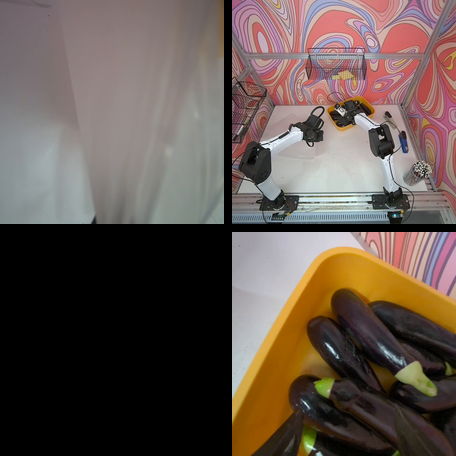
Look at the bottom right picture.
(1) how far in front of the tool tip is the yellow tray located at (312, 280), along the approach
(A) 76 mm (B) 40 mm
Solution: A
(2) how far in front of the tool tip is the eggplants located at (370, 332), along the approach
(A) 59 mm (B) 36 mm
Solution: A
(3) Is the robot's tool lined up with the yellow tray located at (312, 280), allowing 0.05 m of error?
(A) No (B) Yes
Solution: A
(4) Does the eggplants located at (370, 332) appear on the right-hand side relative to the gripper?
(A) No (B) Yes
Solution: B
